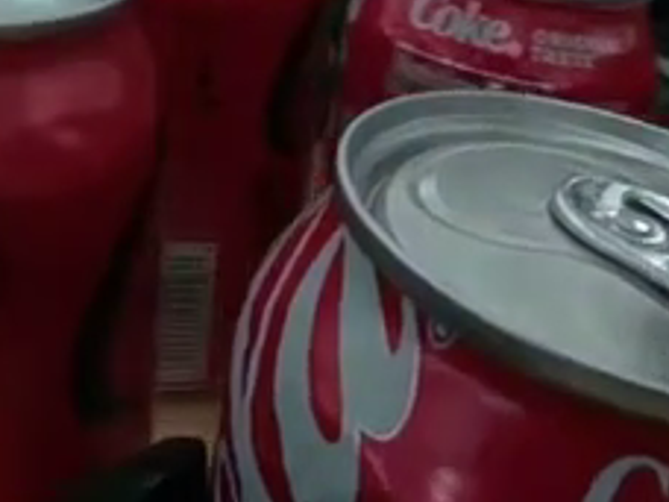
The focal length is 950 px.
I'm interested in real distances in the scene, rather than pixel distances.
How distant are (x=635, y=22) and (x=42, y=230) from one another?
0.119 metres

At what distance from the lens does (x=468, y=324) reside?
6.9 centimetres

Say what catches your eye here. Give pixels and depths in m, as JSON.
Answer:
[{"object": "red Coke can", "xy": [579, 491], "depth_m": 0.067}]

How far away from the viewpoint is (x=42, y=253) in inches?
4.77

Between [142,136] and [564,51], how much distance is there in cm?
8.4

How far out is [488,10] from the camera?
17.4 cm

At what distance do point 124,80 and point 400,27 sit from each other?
0.069m

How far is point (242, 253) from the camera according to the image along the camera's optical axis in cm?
22.1

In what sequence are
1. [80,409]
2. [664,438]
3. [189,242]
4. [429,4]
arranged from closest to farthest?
1. [664,438]
2. [80,409]
3. [429,4]
4. [189,242]

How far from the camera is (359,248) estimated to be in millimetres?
77

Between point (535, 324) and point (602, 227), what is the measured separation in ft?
0.057

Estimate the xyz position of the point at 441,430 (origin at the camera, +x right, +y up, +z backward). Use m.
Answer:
(0.008, -0.013, -0.070)

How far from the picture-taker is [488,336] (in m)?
0.068

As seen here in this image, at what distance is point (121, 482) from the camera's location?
9.2cm

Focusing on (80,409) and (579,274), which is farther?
(80,409)

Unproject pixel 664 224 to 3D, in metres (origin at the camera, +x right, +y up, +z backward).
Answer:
(0.031, 0.002, -0.085)

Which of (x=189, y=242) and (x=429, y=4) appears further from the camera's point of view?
(x=189, y=242)

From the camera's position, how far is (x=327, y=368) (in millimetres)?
77
